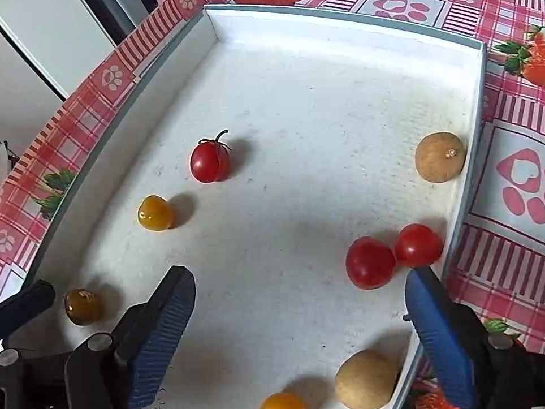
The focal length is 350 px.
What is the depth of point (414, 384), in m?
0.133
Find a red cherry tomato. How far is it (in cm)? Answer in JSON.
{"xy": [368, 258], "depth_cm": 14.5}
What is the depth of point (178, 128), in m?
0.229
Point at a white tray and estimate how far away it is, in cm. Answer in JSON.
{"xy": [324, 102], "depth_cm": 21.2}
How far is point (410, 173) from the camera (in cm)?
17.9
